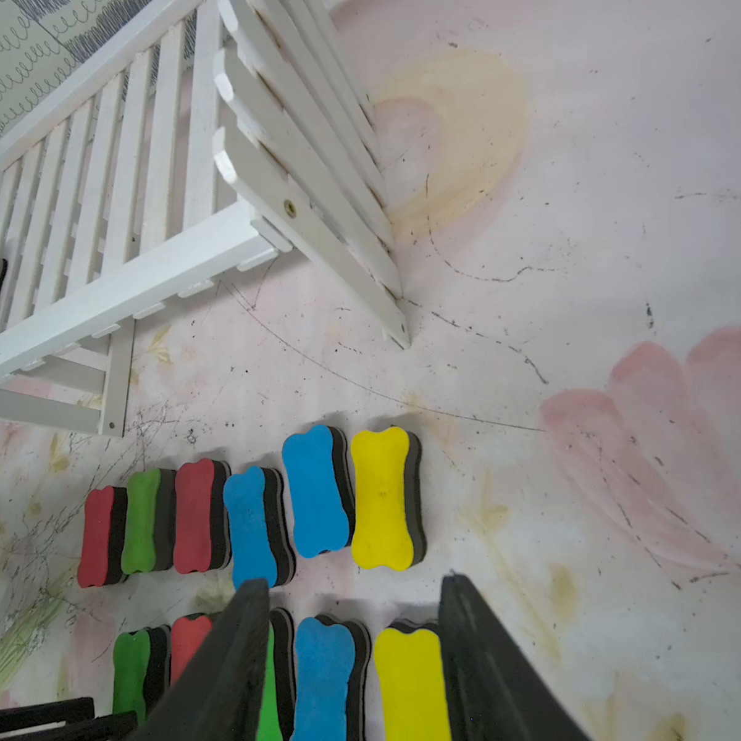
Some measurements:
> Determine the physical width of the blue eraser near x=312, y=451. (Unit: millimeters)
39 mm
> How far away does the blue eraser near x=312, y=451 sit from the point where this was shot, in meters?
0.264 m
